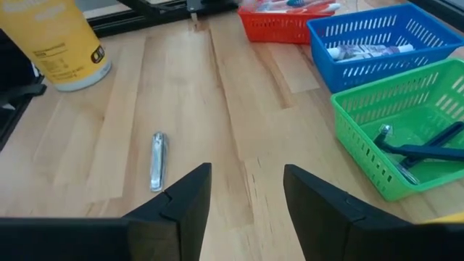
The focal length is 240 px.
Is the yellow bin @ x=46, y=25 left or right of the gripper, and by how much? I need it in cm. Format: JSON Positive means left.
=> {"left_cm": 27.2}
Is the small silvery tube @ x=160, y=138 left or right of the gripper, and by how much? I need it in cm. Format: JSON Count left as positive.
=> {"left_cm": 9.9}
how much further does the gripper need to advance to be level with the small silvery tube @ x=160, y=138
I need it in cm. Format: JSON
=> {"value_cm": 17.9}
